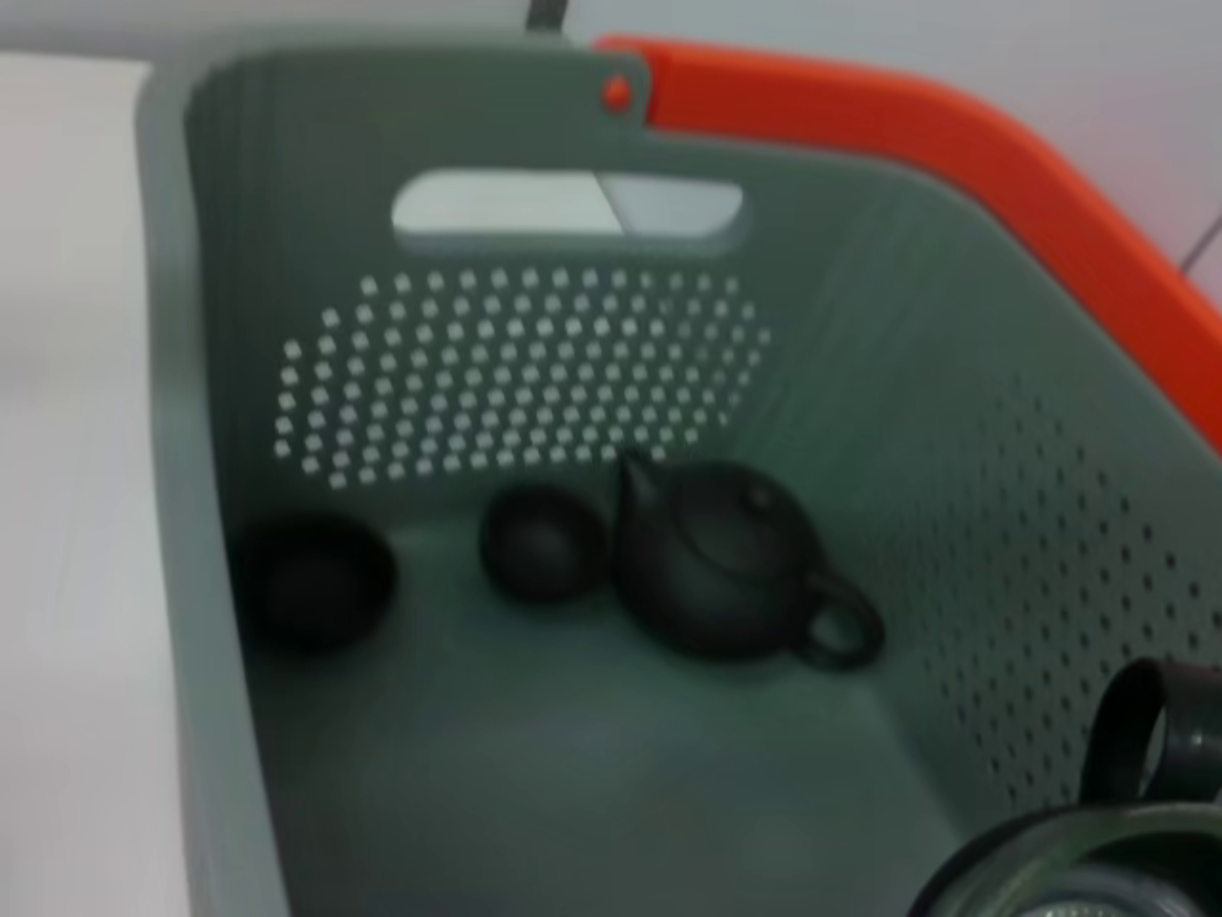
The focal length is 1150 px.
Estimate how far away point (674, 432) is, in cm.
43.6
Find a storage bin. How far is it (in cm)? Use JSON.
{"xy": [927, 333], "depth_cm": 38.5}
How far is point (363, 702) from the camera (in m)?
0.375
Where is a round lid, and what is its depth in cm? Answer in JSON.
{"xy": [736, 514], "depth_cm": 40.6}
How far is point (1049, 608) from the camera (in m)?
0.359
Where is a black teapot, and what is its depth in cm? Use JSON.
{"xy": [718, 564], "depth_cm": 39.9}
